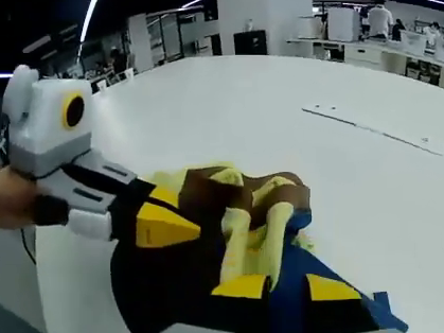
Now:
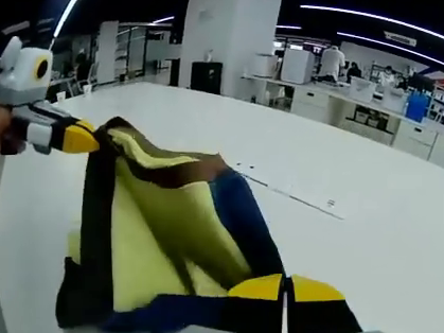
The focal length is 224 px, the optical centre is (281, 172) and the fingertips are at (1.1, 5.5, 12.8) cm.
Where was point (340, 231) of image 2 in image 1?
[438, 165]
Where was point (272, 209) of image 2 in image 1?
[367, 147]
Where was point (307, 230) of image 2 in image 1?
[410, 166]
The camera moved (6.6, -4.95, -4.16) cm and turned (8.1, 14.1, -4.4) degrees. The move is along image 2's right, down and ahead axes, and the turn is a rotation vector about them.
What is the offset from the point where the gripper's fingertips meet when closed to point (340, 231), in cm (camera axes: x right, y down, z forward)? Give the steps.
Same point in image 1: (438, 165)
Lens distortion: too large to triangulate
Depth ≈ 36.6 cm
Right of the camera ≈ 10.2 cm
Down from the camera ≈ 10.2 cm
From the fingertips = (right, down, depth) - fingertips = (10.2, 10.2, 36.6) - (1.1, 5.5, 12.8) = (9.1, 4.7, 23.8) cm
Between the fingers? no
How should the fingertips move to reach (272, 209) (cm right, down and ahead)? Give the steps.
Same point in image 1: (367, 147)
Lens distortion: too large to triangulate
Depth ≈ 39.3 cm
Right of the camera = (x - centre x) * depth / focal length = (272 - 281) * 39.3 / 224 = -1.6 cm
Down from the camera = (y - centre y) * depth / focal length = (209 - 172) * 39.3 / 224 = 6.5 cm
From the fingertips = (right, down, depth) - fingertips = (-1.6, 6.5, 39.3) - (1.1, 5.5, 12.8) = (-2.7, 1.0, 26.5) cm
Between the fingers? no
